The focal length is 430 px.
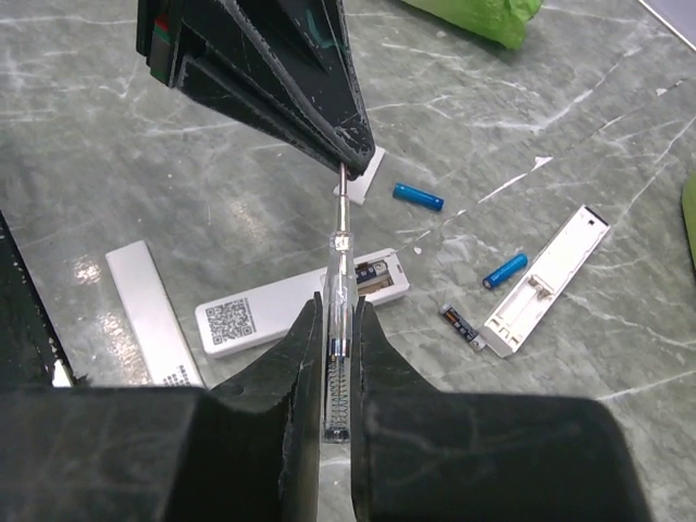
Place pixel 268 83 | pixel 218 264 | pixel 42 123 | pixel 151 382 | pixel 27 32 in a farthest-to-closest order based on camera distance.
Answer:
1. pixel 27 32
2. pixel 42 123
3. pixel 218 264
4. pixel 151 382
5. pixel 268 83

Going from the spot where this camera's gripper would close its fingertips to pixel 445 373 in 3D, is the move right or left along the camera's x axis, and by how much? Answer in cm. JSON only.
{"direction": "right", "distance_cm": 7.1}

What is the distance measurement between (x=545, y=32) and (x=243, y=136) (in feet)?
1.19

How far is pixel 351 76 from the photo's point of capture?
168mm

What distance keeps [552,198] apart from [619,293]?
9.9cm

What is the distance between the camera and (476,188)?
38.1 centimetres

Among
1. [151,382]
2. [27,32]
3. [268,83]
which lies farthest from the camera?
[27,32]

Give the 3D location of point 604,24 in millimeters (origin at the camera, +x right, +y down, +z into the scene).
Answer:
(293, -276, 499)

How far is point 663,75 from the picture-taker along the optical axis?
0.48 metres

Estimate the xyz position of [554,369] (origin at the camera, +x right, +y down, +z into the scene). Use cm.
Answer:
(15.1, 8.4, 32.5)

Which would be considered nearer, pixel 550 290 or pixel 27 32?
pixel 550 290

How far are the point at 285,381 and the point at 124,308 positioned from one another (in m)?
0.26

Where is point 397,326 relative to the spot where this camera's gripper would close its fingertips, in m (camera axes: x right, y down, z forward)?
(0.036, 0.033, 0.172)

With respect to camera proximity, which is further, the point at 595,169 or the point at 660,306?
the point at 595,169

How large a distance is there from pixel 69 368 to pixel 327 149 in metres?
0.24

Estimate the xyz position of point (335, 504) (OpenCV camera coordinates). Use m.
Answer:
(-0.013, 0.155, 0.269)

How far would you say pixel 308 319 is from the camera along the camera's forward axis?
125 mm

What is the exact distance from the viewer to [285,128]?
0.17 metres

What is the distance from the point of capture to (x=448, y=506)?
0.03 meters

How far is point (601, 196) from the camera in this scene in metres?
0.40

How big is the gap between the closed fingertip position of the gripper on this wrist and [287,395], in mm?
79

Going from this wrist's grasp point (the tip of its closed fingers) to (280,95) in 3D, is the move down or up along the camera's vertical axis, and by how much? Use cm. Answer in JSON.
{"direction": "up", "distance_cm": 7.7}

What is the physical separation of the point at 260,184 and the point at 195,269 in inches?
3.45

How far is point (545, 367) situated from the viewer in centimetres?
32.5

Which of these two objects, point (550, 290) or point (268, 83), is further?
point (550, 290)

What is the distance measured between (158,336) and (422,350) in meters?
0.19

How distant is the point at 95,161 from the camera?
1.116ft
